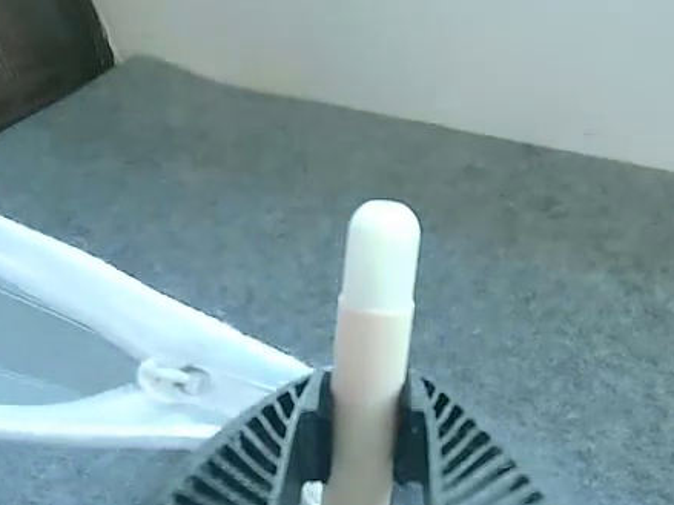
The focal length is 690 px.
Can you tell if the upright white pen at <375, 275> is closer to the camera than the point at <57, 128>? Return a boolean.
True
